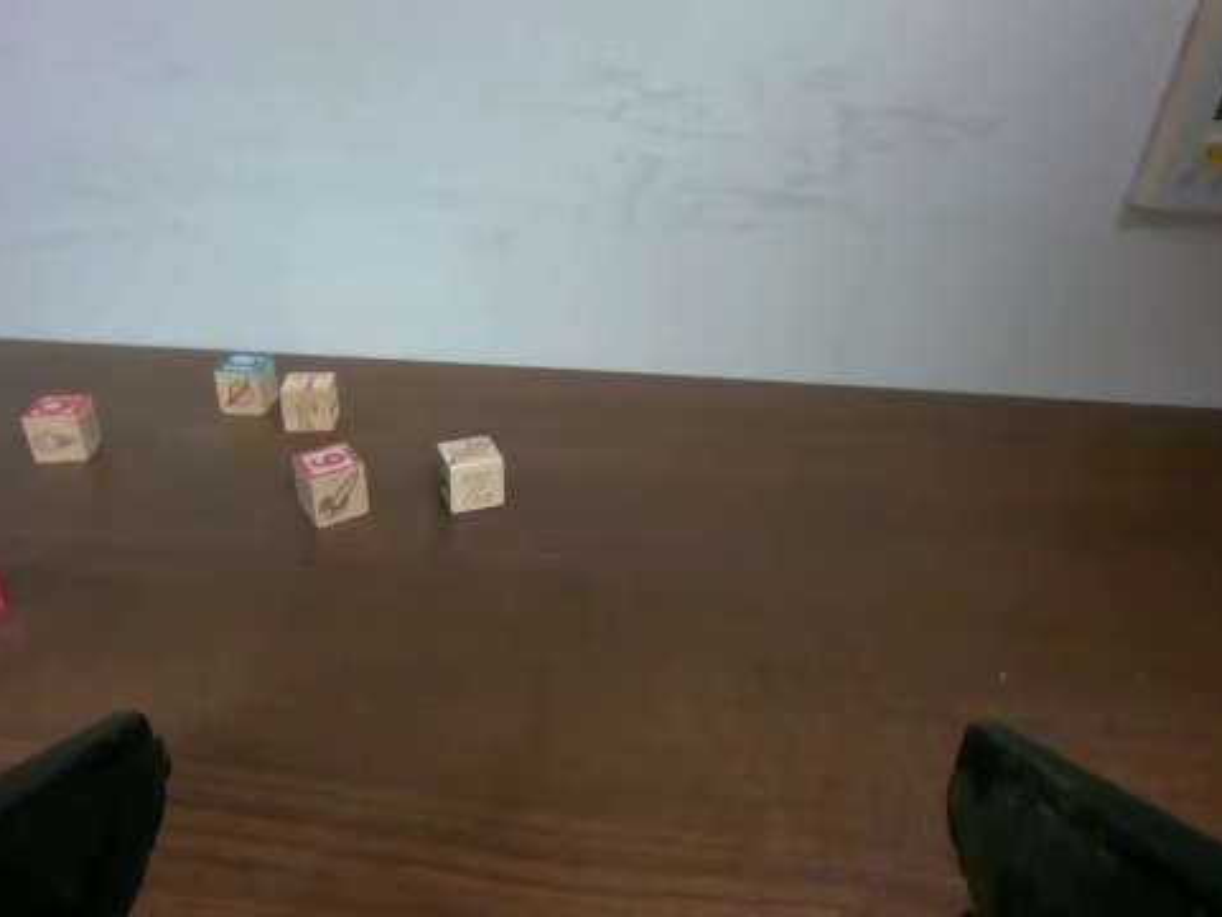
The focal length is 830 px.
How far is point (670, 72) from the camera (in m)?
0.52
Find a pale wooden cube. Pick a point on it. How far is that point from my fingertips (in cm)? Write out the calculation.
Where the fingertips would meet: pixel (551, 759), depth ≈ 9.5 cm
Pale wooden cube: pixel (472, 459), depth ≈ 44.5 cm
Ahead = object depth - fingertip depth = 44.5 - 9.5 = 35.0 cm
Right of the fingertips ≈ -4.3 cm
Down from the fingertips ≈ -3.3 cm
Total distance = sqrt(ahead^2 + right^2 + down^2) = sqrt(35.0^2 + (-4.3)^2 + (-3.3)^2) = 35.4 cm
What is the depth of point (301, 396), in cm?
51.9
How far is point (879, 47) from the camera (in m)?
0.51
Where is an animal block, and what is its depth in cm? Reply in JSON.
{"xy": [245, 373], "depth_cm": 54.0}
